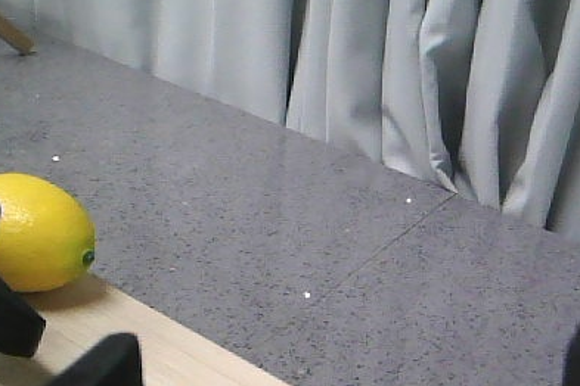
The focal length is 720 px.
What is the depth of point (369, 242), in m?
0.57
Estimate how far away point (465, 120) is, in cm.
64.1
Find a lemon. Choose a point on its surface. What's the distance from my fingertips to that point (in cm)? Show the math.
Where the fingertips would meet: at (368, 379), depth ≈ 11.7 cm
Lemon: at (45, 239), depth ≈ 38.6 cm
Ahead = object depth − fingertip depth = 38.6 − 11.7 = 26.9 cm
Right of the fingertips ≈ -17.0 cm
Down from the fingertips ≈ -0.2 cm
Total distance = √(ahead² + right² + down²) = √(26.9² + (-17.0)² + (-0.2)²) = 31.8 cm
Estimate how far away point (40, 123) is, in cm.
67.1
